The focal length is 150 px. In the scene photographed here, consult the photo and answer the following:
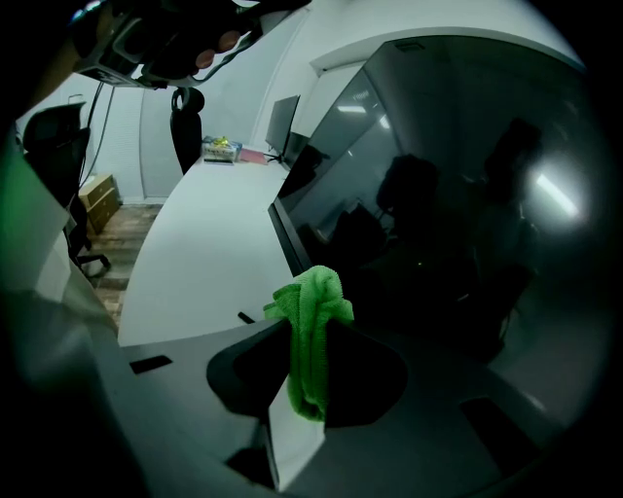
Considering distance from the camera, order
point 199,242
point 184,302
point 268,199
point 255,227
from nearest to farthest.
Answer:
1. point 184,302
2. point 199,242
3. point 255,227
4. point 268,199

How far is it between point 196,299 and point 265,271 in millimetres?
141

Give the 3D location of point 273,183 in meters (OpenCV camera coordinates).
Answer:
(-0.189, -0.309, 0.678)

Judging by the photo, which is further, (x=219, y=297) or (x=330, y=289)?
(x=219, y=297)

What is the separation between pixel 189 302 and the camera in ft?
0.63

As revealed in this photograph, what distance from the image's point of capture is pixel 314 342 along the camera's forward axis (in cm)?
8.9

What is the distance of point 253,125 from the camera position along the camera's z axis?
1.17m

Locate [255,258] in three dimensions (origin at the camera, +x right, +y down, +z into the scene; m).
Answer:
(-0.125, 0.027, 0.315)

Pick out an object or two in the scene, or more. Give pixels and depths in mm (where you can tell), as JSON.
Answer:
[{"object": "glossy screen", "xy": [458, 213]}, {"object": "cloth", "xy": [311, 325], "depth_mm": 91}]

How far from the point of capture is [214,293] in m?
0.22

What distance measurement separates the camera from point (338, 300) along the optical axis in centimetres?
9.5

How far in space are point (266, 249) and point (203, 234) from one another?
0.506ft

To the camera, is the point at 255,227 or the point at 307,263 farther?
the point at 255,227

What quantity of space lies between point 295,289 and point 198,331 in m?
0.20

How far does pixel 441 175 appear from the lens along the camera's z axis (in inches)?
2.80

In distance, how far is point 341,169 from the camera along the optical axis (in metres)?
0.14

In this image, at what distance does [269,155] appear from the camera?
3.569 feet

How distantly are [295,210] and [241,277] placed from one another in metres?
0.17
